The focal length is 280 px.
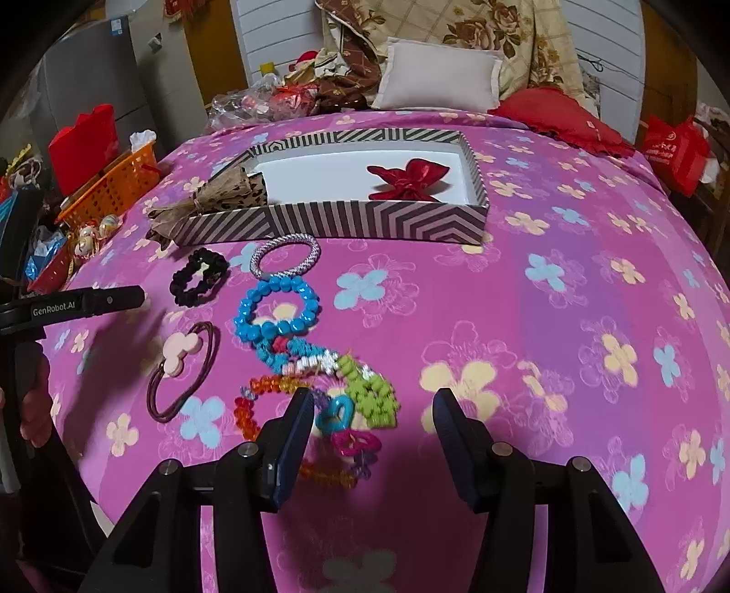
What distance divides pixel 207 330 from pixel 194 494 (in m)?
0.144

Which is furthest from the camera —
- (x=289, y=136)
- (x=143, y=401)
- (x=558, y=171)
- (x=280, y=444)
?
(x=289, y=136)

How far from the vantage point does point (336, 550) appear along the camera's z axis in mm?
99

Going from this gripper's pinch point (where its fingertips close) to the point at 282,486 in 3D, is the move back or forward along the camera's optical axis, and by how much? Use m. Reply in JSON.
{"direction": "back", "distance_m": 0.065}

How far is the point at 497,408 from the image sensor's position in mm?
134

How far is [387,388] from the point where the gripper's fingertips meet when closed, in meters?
0.015

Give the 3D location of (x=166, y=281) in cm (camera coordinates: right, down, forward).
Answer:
(-20.9, -4.4, 23.6)

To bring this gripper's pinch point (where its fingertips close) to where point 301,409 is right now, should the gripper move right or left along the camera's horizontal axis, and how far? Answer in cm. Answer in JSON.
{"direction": "left", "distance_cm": 2.5}

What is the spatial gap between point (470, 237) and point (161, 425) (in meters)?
0.268

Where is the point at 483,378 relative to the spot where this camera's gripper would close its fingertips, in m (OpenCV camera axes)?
(0.063, -0.006, 0.016)

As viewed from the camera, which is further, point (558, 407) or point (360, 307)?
point (360, 307)

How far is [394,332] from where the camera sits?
0.170 meters

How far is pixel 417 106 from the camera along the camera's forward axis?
2.253 ft

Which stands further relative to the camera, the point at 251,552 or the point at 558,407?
the point at 558,407

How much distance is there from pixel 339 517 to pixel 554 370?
0.473 feet

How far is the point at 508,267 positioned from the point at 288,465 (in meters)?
0.198

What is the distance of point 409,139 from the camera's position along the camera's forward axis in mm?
335

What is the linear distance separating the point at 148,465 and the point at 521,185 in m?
0.453

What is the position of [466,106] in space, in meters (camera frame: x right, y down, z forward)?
(0.302, -0.668, 0.636)

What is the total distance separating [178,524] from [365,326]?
14.7 centimetres

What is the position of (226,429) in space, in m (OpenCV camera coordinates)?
(-0.082, 0.061, 0.142)

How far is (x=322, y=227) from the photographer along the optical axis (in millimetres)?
225

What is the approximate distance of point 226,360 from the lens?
0.171 metres

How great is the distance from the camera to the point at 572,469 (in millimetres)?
55

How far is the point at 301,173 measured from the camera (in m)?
0.337

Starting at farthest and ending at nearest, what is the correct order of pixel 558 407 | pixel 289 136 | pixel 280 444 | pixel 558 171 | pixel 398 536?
pixel 289 136 → pixel 558 171 → pixel 558 407 → pixel 398 536 → pixel 280 444

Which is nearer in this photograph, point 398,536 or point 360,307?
point 398,536
